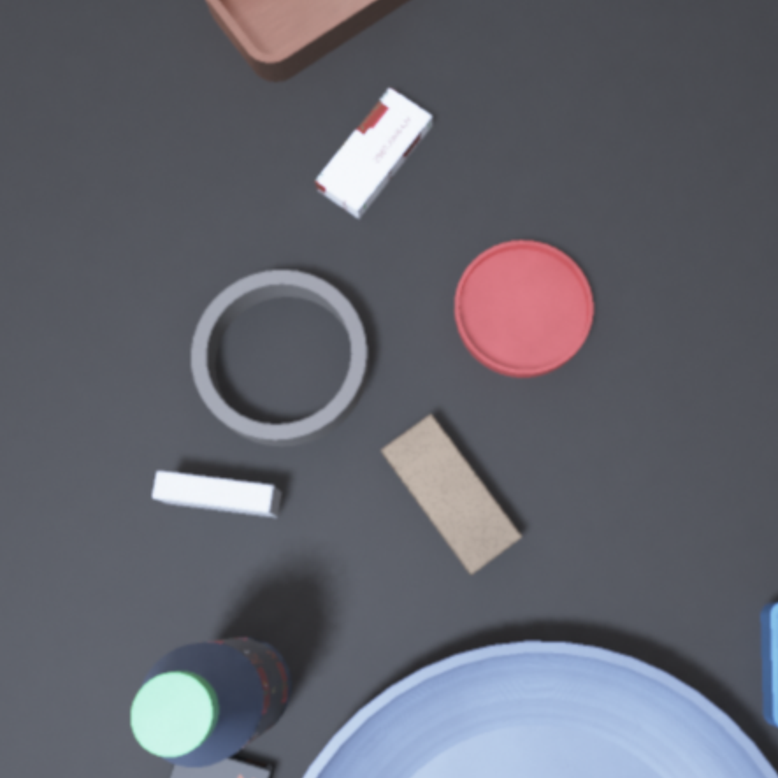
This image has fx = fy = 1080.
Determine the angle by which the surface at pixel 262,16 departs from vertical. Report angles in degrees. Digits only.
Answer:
90
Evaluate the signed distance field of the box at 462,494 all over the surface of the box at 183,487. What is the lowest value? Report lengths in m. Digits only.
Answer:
0.06
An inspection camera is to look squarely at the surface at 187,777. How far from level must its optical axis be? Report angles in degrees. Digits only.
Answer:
90
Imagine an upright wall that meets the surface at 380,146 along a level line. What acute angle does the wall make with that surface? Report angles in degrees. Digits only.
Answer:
90
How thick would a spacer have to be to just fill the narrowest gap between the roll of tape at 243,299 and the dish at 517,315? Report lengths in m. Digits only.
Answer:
0.05
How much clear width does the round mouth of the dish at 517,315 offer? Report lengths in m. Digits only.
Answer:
0.07
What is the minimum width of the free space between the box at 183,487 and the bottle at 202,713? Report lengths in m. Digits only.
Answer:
0.06
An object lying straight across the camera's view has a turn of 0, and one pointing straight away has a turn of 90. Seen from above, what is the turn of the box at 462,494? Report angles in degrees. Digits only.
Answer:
54
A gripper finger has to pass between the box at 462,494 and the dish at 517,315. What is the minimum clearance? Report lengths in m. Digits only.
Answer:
0.04
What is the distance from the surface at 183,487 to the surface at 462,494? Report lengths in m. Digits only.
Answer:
0.14
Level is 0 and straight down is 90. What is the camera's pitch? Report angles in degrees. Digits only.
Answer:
78
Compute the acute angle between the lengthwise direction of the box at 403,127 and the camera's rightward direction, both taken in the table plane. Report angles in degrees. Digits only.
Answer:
54
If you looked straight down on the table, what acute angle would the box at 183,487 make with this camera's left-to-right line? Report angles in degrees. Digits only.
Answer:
8
